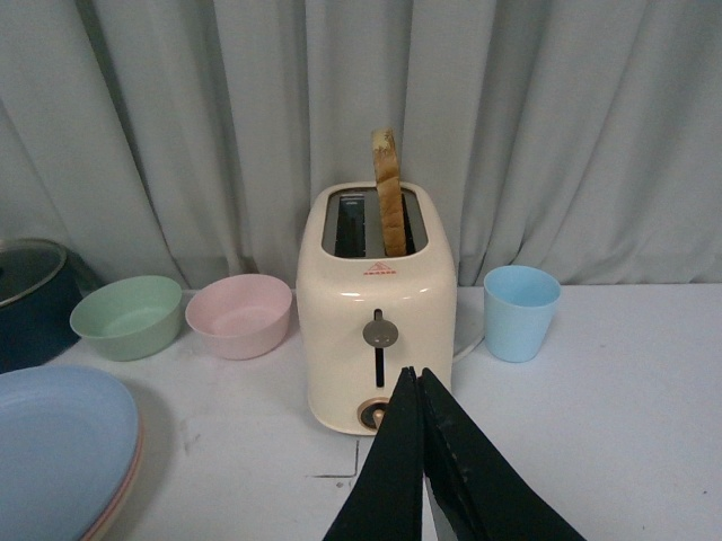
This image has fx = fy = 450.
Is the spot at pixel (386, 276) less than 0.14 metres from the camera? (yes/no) No.
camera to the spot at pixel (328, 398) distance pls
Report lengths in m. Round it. About 0.38 metres.
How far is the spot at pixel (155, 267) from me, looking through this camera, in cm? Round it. I'd estimate 57 centimetres.
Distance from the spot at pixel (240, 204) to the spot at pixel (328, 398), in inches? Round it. Estimated: 10 inches.
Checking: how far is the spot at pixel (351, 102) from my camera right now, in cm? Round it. Depth: 44 centimetres.
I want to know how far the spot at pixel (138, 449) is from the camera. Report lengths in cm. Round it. The depth is 36 centimetres.
